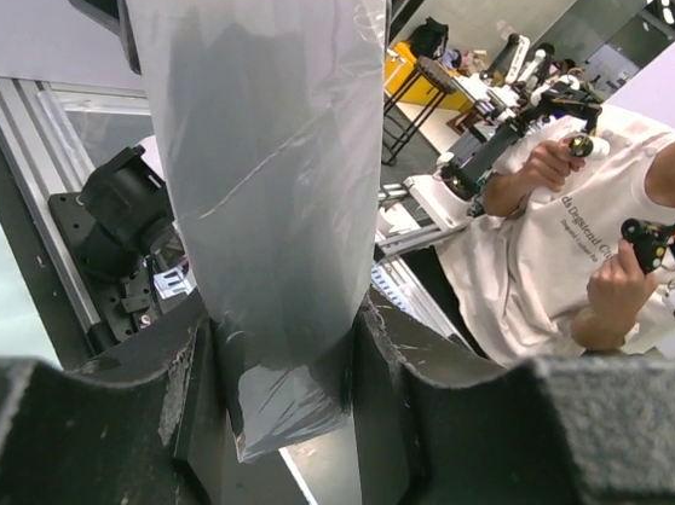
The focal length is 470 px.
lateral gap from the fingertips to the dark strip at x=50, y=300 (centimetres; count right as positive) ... -24.5
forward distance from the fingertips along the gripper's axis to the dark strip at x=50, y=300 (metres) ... 0.154
